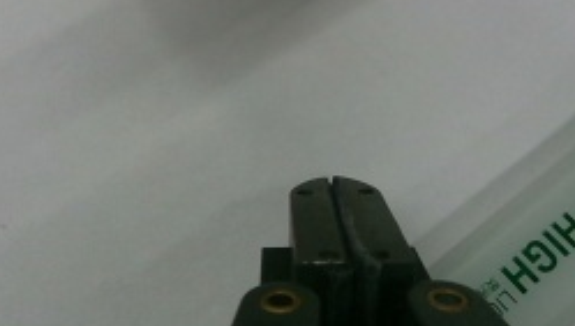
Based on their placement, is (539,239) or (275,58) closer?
(539,239)

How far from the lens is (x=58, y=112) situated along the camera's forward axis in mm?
134

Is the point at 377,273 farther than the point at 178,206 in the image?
No

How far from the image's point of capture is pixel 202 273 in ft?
0.378

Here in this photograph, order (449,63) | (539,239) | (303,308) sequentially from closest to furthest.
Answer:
1. (303,308)
2. (539,239)
3. (449,63)

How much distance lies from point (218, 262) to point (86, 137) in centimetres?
4.9

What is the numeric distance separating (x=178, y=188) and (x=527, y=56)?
0.095m

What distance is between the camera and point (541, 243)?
108 millimetres

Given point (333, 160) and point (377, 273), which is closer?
point (377, 273)

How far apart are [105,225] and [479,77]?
0.331 ft

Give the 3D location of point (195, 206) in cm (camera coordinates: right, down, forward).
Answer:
(-2.2, 1.1, 12.1)

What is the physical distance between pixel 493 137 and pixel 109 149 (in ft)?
0.315

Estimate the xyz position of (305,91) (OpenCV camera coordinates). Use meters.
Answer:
(0.005, -0.018, 0.131)

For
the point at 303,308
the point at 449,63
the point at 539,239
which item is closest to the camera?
the point at 303,308

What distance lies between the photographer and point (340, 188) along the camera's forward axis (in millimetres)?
97

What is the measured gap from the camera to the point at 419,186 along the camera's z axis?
0.120 meters

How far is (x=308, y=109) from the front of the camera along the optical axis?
0.423 feet

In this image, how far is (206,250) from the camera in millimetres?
117

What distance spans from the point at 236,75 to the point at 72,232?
0.188 ft

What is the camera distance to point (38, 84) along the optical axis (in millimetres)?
138

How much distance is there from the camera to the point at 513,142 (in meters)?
0.122

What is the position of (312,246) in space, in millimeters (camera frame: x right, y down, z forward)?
(4, 13, 79)
